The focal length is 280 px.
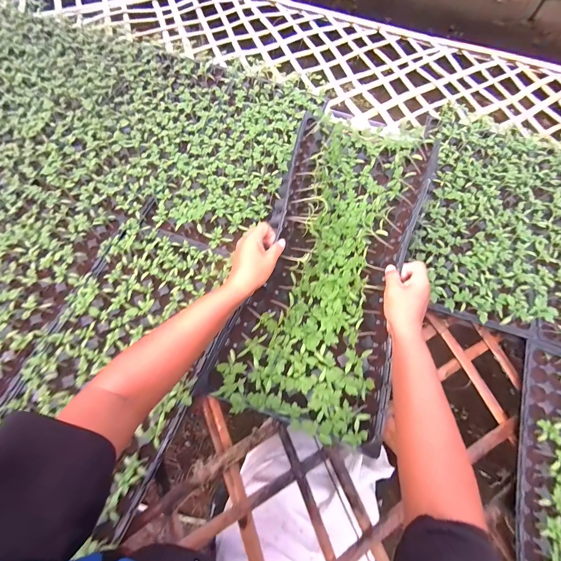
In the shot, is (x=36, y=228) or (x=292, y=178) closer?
(x=292, y=178)

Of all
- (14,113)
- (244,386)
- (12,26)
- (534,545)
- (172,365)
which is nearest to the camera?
(172,365)

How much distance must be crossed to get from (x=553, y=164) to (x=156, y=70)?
42.41 inches

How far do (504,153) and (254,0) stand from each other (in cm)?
116.3

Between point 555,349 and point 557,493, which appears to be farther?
point 555,349

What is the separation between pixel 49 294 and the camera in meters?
0.563

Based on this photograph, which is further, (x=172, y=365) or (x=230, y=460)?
(x=230, y=460)

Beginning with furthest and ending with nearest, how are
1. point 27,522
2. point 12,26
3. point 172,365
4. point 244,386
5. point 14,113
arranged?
point 12,26
point 14,113
point 244,386
point 172,365
point 27,522

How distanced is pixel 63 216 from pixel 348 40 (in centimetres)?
116.5

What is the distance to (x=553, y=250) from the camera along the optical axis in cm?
62.3

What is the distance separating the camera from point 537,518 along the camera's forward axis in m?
0.458

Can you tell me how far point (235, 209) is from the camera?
1.947 feet

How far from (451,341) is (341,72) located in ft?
3.182

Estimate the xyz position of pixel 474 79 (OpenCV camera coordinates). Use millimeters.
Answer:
(704, -730, 1006)

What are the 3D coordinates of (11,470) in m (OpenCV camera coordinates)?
(-0.177, 0.125, 0.182)

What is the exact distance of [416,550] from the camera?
24.9 cm

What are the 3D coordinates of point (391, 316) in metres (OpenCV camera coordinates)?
(0.151, 0.050, 0.380)

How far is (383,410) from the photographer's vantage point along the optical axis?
39.6 cm

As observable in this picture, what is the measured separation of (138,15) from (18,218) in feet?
3.305

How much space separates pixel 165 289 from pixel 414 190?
52.0 cm

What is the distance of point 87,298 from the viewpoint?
0.504 meters

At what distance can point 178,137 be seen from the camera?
688mm

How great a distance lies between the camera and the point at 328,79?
0.957m
